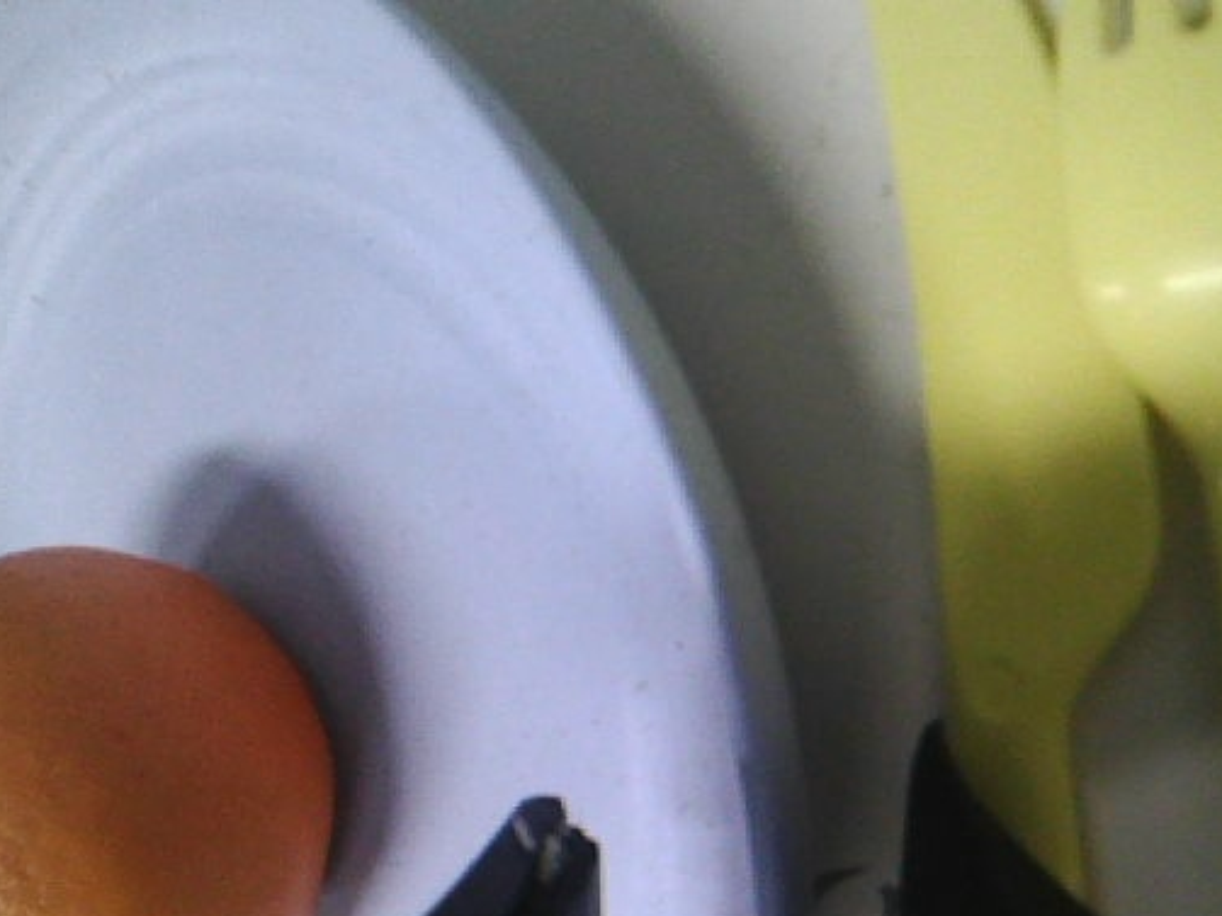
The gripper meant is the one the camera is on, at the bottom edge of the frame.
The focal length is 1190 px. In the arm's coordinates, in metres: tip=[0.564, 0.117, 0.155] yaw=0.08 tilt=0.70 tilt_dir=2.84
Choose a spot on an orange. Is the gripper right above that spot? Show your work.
Orange: pixel (139, 764)
Spot straight below the gripper: (861, 823)
Gap right in the image: about -0.074 m
Gap up in the image: about 0.006 m
Image right, in the arm's axes = (cos(yaw), sin(yaw)) = (cos(0.08), sin(0.08)) = (0.997, 0.080)
Image up, in the arm's axes = (-sin(yaw), cos(yaw)) = (-0.080, 0.997)
Move = gap right * image right + gap up * image up = -0.074 * (0.997, 0.080) + 0.006 * (-0.080, 0.997) = (-0.074, 0.000) m
New position = tip + move = (0.564, 0.117) + (-0.074, 0.000) = (0.490, 0.117) m
Length of the move = sqrt((-0.074)^2 + 0.000^2) = 0.074 m
Lined up (within 0.02 m)? 0.074 >= 0.02, so no
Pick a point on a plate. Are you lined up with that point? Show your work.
Plate: pixel (297, 338)
Spot straight below the gripper: (861, 823)
Gap right in the image: about -0.087 m
Gap up in the image: about 0.058 m
Image right, in the arm's axes = (cos(yaw), sin(yaw)) = (cos(0.08), sin(0.08)) = (0.997, 0.080)
Image up, in the arm's axes = (-sin(yaw), cos(yaw)) = (-0.080, 0.997)
Move = gap right * image right + gap up * image up = -0.087 * (0.997, 0.080) + 0.058 * (-0.080, 0.997) = (-0.091, 0.051) m
New position = tip + move = (0.564, 0.117) + (-0.091, 0.051) = (0.473, 0.168) m
Length of the move = sqrt((-0.091)^2 + 0.051^2) = 0.104 m
Lined up (within 0.02 m)? 0.104 >= 0.02, so no
